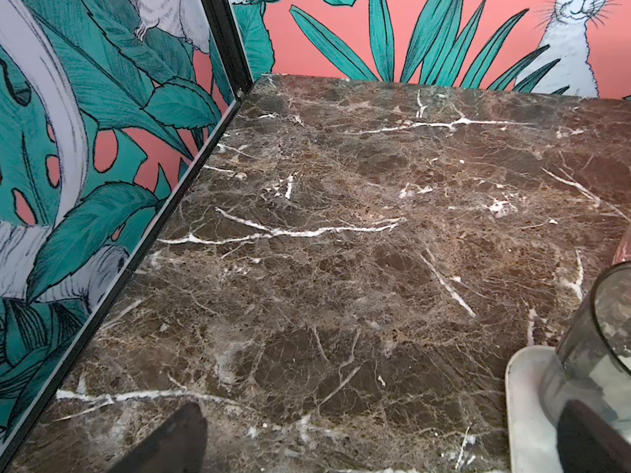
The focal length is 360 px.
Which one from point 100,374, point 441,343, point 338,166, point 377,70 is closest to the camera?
point 441,343

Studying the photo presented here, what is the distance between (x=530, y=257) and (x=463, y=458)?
8.05 inches

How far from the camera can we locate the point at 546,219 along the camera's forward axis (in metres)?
0.39

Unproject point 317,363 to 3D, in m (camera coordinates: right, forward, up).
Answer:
(0.006, 0.352, -0.109)

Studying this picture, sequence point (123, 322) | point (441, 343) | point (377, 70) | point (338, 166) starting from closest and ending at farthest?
point (441, 343)
point (123, 322)
point (338, 166)
point (377, 70)

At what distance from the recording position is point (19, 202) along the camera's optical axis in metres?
0.39

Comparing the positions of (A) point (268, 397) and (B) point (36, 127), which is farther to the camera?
(B) point (36, 127)

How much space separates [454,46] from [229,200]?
402 millimetres

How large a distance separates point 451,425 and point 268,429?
154 mm

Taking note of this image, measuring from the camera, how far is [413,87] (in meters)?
0.58

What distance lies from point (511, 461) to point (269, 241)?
0.31 m

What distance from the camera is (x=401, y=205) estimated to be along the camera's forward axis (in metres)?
0.44

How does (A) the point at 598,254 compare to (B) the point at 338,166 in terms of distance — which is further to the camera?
(B) the point at 338,166

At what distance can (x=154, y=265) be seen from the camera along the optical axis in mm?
449

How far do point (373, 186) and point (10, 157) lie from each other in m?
0.35

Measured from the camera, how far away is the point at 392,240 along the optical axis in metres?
0.41

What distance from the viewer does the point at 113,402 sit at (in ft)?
1.21

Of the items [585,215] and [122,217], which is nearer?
[585,215]

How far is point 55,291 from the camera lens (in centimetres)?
43.7

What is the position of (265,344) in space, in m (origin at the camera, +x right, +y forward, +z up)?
(-0.043, 0.372, -0.095)

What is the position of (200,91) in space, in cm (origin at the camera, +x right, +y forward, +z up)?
(-17.6, 61.3, 21.8)

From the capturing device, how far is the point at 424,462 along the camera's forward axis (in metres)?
0.29

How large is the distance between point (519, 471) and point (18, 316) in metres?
0.46
